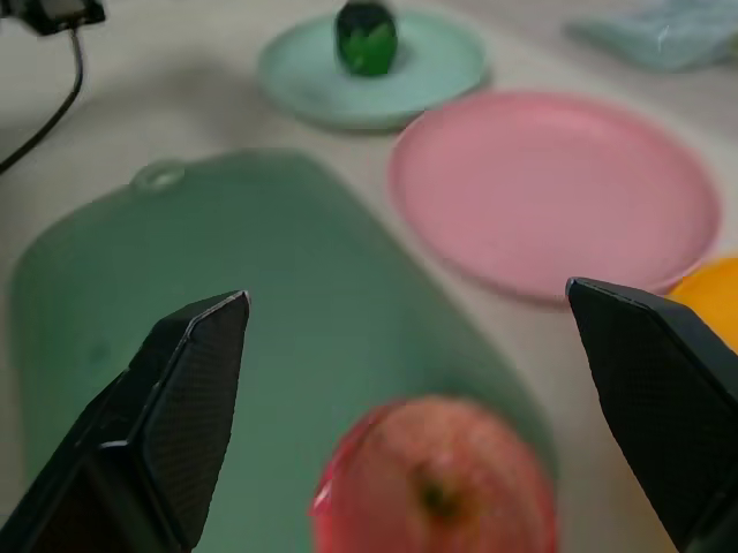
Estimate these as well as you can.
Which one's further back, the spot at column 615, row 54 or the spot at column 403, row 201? The spot at column 615, row 54 is more distant.
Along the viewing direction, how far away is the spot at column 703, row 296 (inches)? Estimated at 9.1 in.
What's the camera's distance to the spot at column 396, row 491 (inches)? Its depth is about 5.4 in.
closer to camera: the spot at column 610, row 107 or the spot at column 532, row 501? The spot at column 532, row 501 sits closer.
